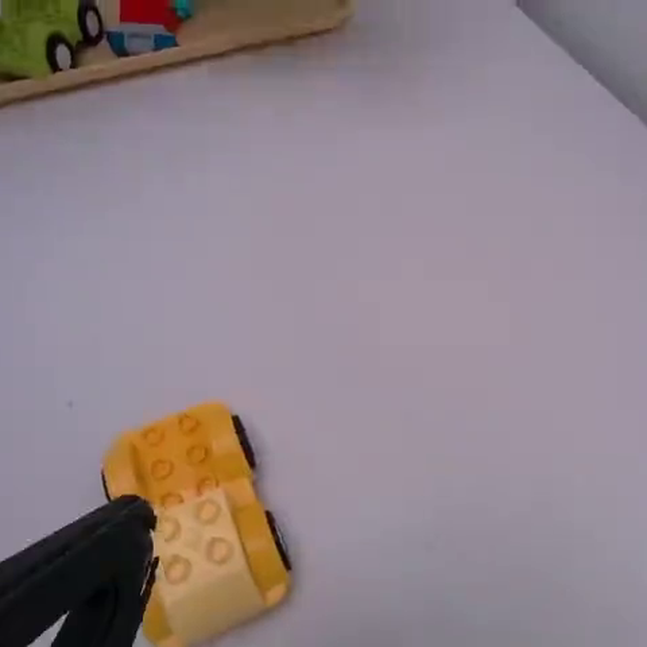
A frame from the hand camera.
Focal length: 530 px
1. What forward advance puts the fingertips level with the paler yellow block at [210, 599]? Use cm. Roughly is fine. Write numbers in words.
six centimetres
2. what in-plane offset gets the end effector aligned with the paler yellow block at [210, 599] in the wrist cam view
Use cm. Roughly is fine. Write numbers in words.
seven centimetres to the left / ten centimetres down
